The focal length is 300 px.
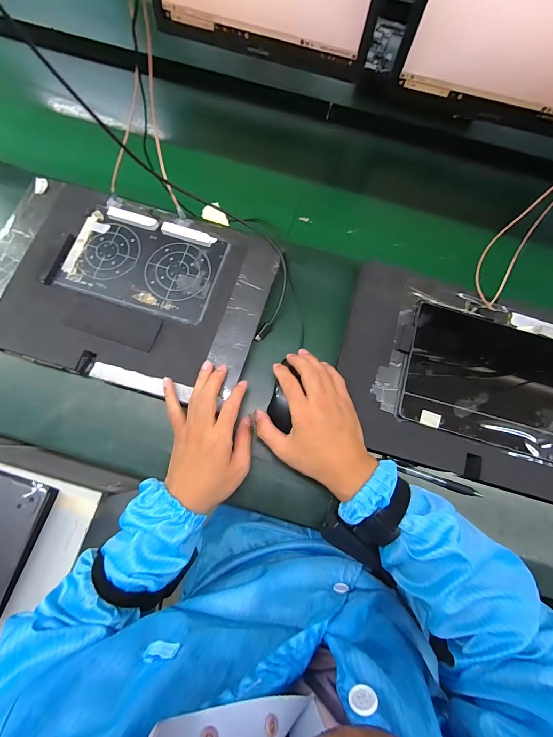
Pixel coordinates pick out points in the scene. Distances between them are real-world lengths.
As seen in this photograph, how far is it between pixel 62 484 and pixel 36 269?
32.2 centimetres

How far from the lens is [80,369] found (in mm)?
391

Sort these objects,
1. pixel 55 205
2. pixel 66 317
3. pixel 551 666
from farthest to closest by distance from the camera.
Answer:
pixel 55 205
pixel 66 317
pixel 551 666

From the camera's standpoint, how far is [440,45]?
1.453ft

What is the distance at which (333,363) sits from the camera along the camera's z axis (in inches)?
16.56

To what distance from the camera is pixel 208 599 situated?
33.7 cm

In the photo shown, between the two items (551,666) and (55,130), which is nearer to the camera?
(551,666)

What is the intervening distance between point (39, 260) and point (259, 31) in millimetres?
509

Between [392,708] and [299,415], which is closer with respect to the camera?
[392,708]

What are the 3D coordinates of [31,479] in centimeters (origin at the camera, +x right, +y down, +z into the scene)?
(-36.8, 16.7, 45.0)

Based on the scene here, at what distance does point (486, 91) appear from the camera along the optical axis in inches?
18.88

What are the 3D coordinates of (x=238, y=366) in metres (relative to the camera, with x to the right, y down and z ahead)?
(-0.050, -0.002, 0.396)

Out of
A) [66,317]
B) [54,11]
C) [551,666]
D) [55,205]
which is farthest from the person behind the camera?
[54,11]

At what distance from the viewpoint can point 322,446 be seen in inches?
13.26

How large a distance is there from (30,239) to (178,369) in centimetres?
28.8

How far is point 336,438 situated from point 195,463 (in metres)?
0.161

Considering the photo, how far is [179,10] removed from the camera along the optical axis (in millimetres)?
486

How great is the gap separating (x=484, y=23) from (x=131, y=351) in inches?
25.70

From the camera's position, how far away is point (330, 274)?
45.9 centimetres

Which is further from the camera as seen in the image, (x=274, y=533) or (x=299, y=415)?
(x=274, y=533)

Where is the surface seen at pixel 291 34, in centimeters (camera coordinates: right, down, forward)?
(2.4, -53.8, 48.2)

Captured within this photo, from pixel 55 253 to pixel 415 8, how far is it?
0.610 metres

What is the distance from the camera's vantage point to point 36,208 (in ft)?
1.424
